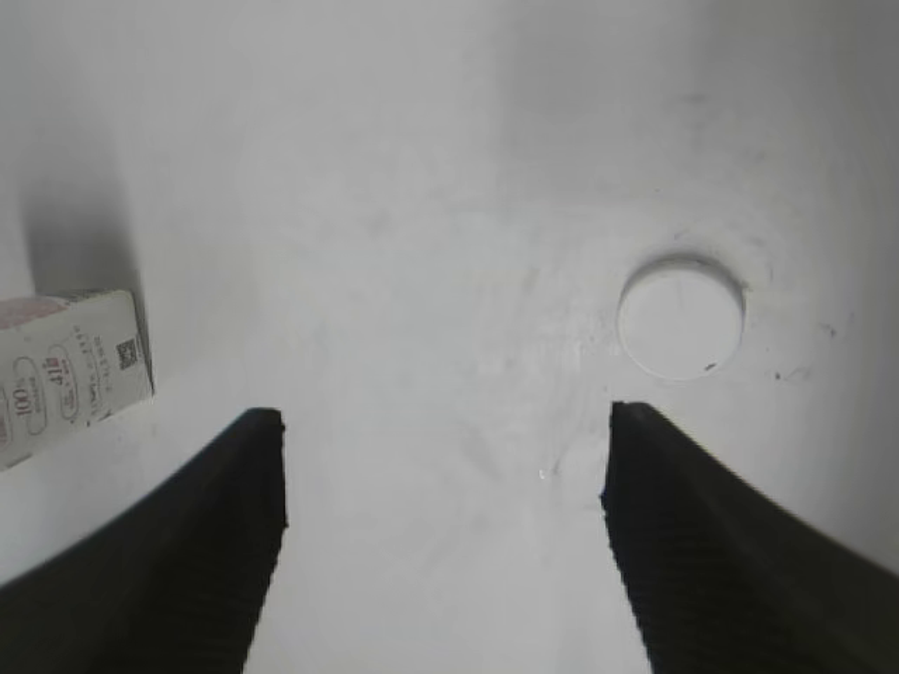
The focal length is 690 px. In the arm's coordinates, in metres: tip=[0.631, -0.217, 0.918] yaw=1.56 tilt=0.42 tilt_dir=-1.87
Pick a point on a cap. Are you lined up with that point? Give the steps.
Cap: pixel (681, 323)
Where the gripper would land: (593, 272)
Gap right in the image ≈ 0.031 m
Gap up in the image ≈ -0.015 m
Image right, in the arm's axes = (cos(yaw), sin(yaw)) = (cos(1.56), sin(1.56)) = (0.011, 1.000)
Image up, in the arm's axes = (-sin(yaw), cos(yaw)) = (-1.000, 0.011)
Move = gap right × image right + gap up × image up = 0.031 × (0.011, 1.000) + (-0.015) × (-1.000, 0.011) = (0.015, 0.031) m
New position = tip + move = (0.631, -0.217) + (0.015, 0.031) = (0.646, -0.186) m
Distance to move = √(0.015² + 0.031²) = 0.034 m
Lined up (within 0.02 m)? 0.034 ≥ 0.02, so no
